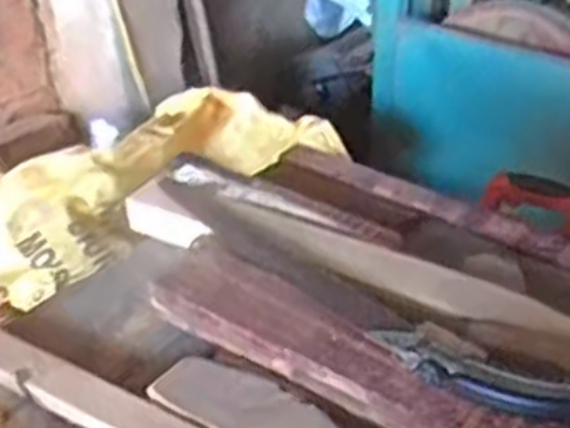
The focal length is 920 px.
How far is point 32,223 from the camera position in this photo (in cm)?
144.9

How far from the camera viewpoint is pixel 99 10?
187.3cm

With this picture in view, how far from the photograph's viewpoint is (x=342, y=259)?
2.696ft

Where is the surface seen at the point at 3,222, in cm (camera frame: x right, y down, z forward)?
(-41.2, 1.7, 144.4)

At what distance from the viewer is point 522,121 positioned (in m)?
1.88

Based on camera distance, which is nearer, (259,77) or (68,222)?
(68,222)

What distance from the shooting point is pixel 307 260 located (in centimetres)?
81.9

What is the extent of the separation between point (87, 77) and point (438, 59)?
714mm

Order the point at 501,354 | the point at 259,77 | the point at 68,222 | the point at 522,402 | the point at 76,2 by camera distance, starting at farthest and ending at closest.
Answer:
the point at 259,77 > the point at 76,2 > the point at 68,222 > the point at 501,354 > the point at 522,402

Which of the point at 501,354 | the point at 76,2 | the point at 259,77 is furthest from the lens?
the point at 259,77

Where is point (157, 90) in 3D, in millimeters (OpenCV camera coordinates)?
(-250, -244, 1952)

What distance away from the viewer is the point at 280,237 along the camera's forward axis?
84.7 centimetres

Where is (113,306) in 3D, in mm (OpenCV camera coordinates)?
(-150, 83, 837)

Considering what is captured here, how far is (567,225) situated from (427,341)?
2.811 ft

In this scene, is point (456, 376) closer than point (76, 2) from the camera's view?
Yes

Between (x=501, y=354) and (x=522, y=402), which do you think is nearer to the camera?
(x=522, y=402)

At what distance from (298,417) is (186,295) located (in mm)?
154

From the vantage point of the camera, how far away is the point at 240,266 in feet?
2.62

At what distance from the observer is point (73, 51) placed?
6.490 ft

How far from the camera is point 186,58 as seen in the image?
6.695ft

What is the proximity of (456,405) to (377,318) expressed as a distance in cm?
11.3

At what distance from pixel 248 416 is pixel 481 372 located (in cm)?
17.4

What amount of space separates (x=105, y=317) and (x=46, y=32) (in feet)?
4.24
